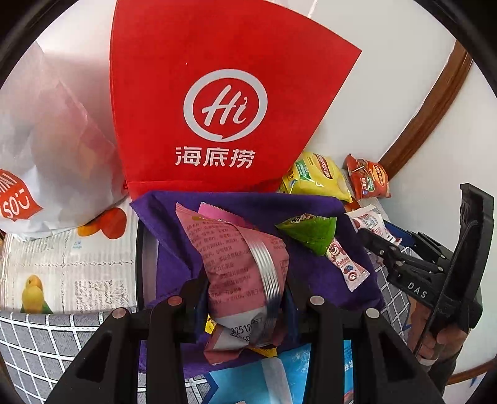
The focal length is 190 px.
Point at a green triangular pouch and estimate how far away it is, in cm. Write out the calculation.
Position in the image: (310, 231)
Edges: (281, 231), (334, 237)
Span in pixels = sqrt((334 - 281)^2 + (237 - 231)^2) = 53 px
Actual span ≈ 7.9 cm
Depth = focal length * actual span / span in pixels = 190 * 7.9 / 53 = 28.3 cm
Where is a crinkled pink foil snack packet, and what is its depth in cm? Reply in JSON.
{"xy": [239, 263], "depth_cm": 9.3}
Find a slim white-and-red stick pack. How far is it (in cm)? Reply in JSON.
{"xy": [346, 267], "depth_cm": 25.4}
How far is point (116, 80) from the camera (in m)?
0.10
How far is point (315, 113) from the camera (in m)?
0.18
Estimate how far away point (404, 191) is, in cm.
46.7
